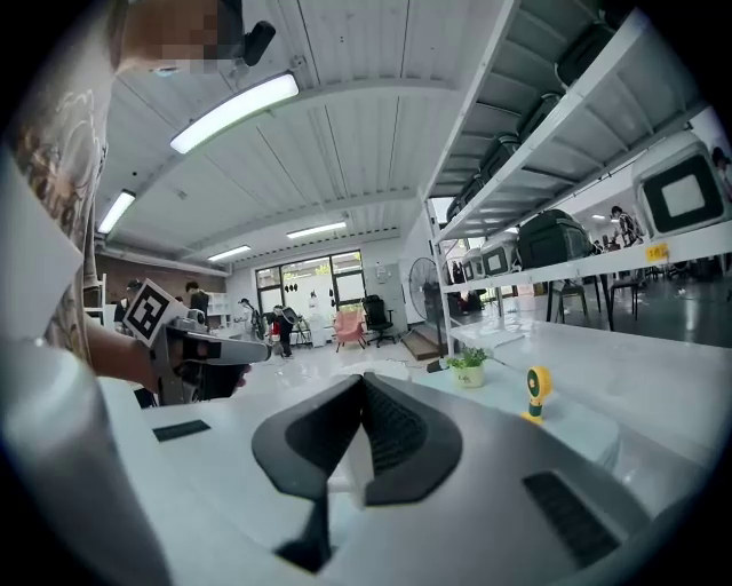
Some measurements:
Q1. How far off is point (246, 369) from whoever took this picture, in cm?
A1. 19.8 cm

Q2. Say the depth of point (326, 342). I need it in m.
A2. 4.532 m

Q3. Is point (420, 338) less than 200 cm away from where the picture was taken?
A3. no

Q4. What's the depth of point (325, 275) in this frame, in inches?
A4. 182.1 in

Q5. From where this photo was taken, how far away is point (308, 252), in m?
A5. 4.659 m

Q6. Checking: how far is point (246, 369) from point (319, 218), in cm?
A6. 372.7 cm

